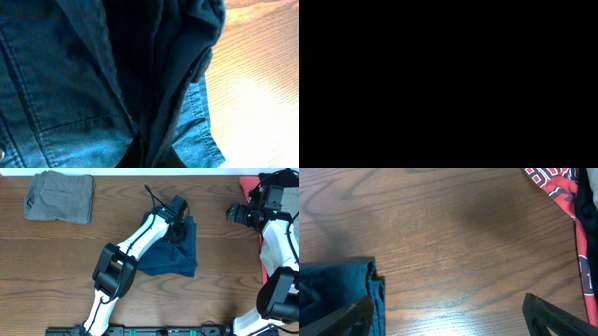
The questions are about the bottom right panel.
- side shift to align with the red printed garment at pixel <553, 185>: 0.140 m right
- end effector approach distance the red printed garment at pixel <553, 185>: 0.146 m
